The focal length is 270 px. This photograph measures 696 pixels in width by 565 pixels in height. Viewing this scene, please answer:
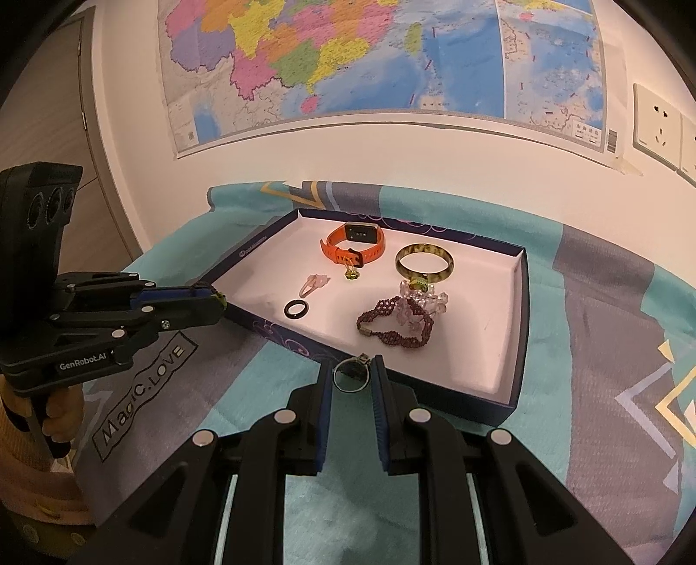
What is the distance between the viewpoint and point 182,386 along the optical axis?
0.612 ft

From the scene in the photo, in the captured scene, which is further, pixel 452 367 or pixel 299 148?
pixel 299 148

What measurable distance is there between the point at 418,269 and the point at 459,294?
5.3 centimetres

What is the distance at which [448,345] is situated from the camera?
0.636ft

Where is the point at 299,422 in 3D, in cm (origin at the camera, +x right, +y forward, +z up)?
(-1.5, 7.4, -4.4)

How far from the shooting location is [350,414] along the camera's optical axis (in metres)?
0.16

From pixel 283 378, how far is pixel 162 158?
2.830ft

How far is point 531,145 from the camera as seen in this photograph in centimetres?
23.1

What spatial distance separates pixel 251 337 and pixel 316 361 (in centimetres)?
7.1

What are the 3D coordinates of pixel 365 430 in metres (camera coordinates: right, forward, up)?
(0.011, 0.151, -0.094)

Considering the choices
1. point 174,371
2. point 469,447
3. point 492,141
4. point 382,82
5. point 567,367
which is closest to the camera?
point 469,447

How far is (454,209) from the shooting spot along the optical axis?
0.32 metres

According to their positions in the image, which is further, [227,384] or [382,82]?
[382,82]

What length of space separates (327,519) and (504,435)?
0.377ft

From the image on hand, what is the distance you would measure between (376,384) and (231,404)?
0.441 feet

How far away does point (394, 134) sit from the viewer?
31.9 cm

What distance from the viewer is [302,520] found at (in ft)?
0.34

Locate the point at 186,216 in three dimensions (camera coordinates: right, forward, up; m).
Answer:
(-0.530, 0.747, 0.225)

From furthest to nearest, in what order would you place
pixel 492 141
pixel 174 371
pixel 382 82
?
pixel 382 82, pixel 492 141, pixel 174 371

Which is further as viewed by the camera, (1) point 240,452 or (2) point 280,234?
(2) point 280,234

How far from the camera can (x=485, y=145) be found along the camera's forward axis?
26.5 cm

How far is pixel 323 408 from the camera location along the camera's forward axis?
0.08 meters

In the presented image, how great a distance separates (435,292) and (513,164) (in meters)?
0.20
